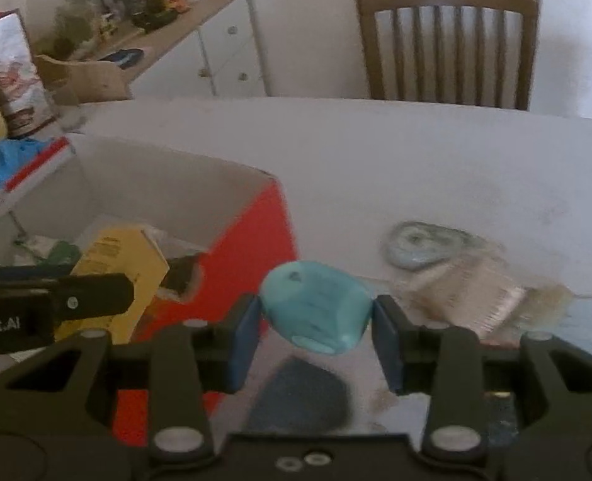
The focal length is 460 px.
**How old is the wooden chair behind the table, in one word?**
Unknown

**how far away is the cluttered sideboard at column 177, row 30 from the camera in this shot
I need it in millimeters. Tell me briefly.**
Close to 837 mm.

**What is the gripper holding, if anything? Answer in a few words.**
A rounded teal object

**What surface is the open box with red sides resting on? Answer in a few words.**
A white table

